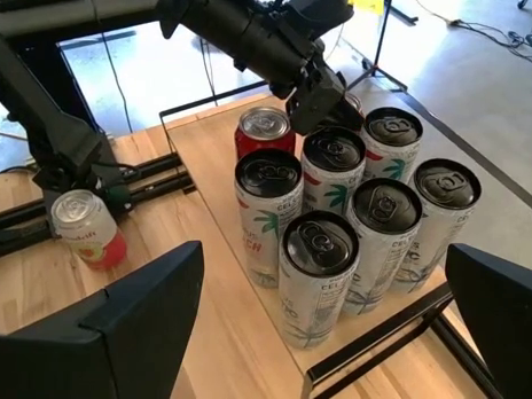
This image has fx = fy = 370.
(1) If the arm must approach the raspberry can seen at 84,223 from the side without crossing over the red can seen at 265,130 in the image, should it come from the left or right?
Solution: left
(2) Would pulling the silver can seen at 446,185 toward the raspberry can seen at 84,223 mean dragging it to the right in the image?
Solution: no
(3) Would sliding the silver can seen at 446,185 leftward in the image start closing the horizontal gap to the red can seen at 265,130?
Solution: yes
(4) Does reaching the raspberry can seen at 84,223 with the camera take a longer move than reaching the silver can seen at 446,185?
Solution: yes
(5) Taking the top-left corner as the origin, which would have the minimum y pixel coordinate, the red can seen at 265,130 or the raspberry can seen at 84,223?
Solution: the red can
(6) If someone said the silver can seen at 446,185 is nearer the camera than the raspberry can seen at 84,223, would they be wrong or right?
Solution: right
